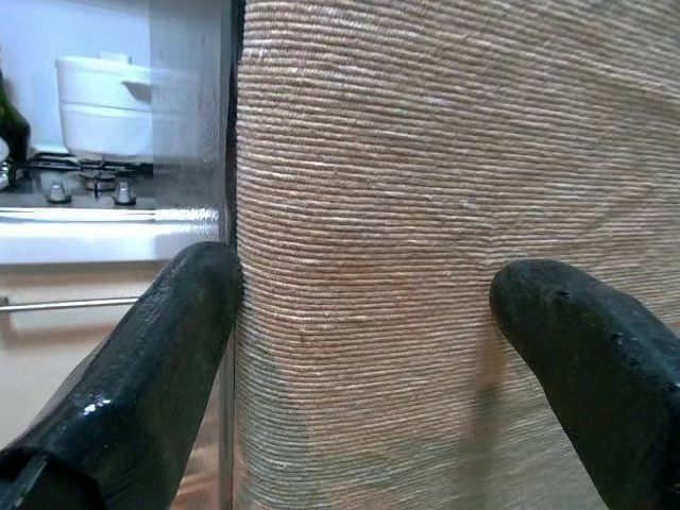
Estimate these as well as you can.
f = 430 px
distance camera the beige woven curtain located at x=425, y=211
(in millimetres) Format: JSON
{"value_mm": 98}
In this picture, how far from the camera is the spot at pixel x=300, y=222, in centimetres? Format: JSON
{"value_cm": 9.0}
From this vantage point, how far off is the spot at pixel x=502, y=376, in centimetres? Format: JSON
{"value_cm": 12.5}
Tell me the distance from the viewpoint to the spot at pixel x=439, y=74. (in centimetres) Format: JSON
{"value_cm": 8.6}
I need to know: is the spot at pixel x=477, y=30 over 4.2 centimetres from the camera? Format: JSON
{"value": true}
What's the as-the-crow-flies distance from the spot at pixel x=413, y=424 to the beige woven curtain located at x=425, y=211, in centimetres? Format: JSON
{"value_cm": 6.2}
